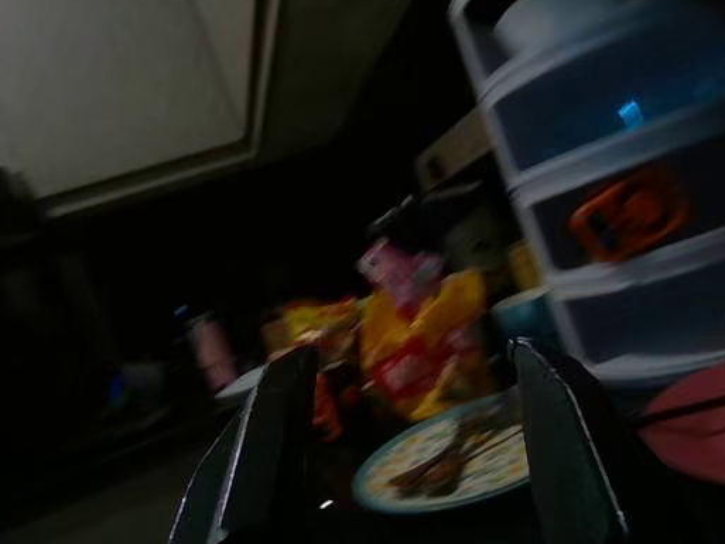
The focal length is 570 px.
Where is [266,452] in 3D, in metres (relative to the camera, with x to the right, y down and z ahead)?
(-0.012, 0.023, 0.073)

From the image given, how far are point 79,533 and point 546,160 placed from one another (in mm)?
834

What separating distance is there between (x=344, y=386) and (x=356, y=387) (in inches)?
0.62

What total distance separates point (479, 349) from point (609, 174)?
0.702ft

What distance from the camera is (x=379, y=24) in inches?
36.47

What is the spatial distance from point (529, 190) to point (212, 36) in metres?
0.82

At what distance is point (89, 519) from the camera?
2.812 ft

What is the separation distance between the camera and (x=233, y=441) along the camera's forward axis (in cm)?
7.7

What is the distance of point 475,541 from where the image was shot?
339mm

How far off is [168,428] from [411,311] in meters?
0.51

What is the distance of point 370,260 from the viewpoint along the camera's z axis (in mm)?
641

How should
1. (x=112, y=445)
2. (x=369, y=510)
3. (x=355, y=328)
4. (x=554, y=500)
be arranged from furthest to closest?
(x=112, y=445), (x=355, y=328), (x=369, y=510), (x=554, y=500)

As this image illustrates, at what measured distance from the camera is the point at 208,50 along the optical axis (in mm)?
1193

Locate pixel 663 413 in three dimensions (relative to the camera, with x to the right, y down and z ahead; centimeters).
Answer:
(19.9, 9.4, 37.3)

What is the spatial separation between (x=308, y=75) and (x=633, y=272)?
70.5 cm

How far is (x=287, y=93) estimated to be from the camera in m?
1.05

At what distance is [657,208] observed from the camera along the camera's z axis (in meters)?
0.48

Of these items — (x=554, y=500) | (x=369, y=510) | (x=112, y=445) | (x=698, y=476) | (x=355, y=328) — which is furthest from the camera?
(x=112, y=445)

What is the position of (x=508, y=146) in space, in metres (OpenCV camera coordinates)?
(0.139, -0.120, 0.545)

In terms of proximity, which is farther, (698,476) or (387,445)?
(387,445)

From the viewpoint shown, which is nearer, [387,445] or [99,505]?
[387,445]

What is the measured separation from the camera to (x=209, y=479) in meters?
0.07
